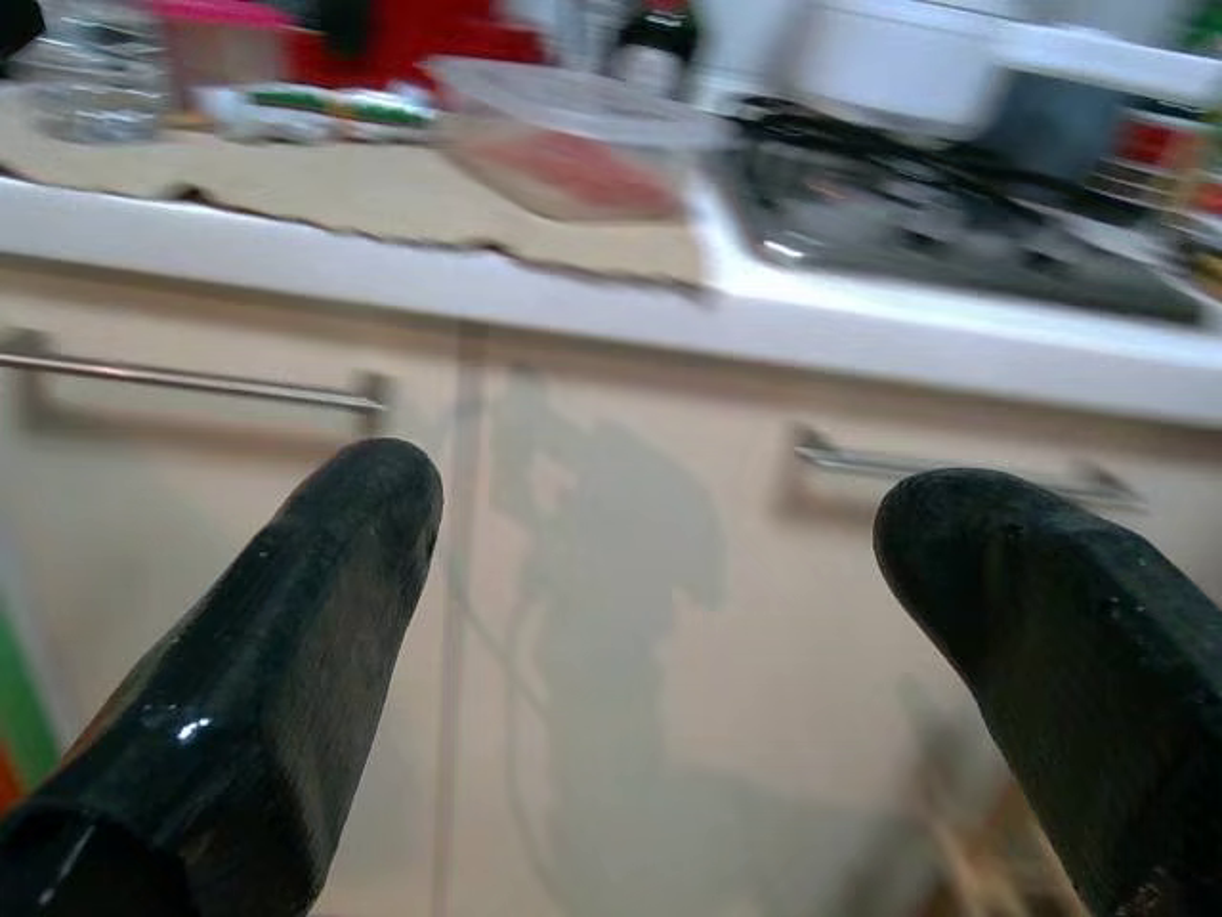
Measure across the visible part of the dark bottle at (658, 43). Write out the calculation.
True size ≈ 7.4 cm
Edges: (620, 33), (695, 54)
Apparent size = √((695 - 620)² + (54 - 33)²) = 78 px
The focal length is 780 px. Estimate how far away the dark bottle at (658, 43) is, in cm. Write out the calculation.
Depth = focal length · true size / apparent size = 780 · 7.4 / 78 = 74.0 cm
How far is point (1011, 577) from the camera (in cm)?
8.1
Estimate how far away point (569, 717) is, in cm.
55.9
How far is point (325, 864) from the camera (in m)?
0.071
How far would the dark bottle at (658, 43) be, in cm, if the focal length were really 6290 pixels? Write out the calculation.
Depth = focal length · true size / apparent size = 6290 · 7.4 / 78 = 596.7 cm
